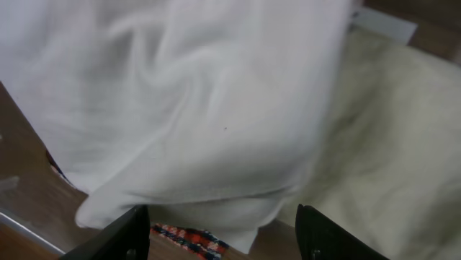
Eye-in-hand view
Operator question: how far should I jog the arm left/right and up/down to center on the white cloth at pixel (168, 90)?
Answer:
It needs 1.3 inches to the left and 1.4 inches up.
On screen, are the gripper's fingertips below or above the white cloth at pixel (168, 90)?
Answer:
The gripper's fingertips appear below the white cloth at pixel (168, 90) in the photo.
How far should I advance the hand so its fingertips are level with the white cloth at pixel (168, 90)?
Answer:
2.2 inches more.
